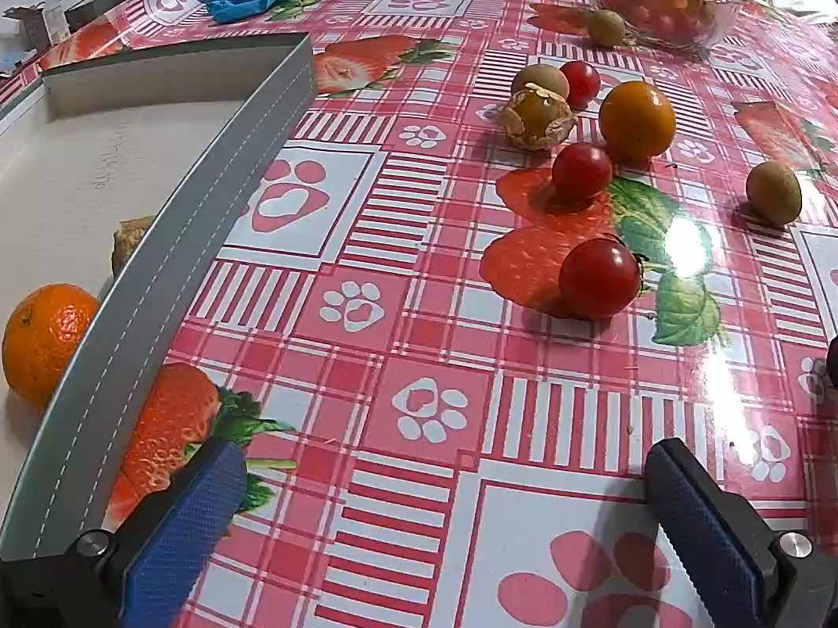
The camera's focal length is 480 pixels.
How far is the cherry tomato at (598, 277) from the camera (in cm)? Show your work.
Physical size ≈ 2.3 cm
Edge pixels: (591, 239), (607, 317)
Size in pixels = sqrt((607 - 591)^2 + (317 - 239)^2) = 80 px
Distance from the camera = focal length * physical size / size in pixels = 480 * 2.3 / 80 = 13.8 cm
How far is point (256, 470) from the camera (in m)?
0.111
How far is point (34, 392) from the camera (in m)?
0.092
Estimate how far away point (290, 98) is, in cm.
19.2
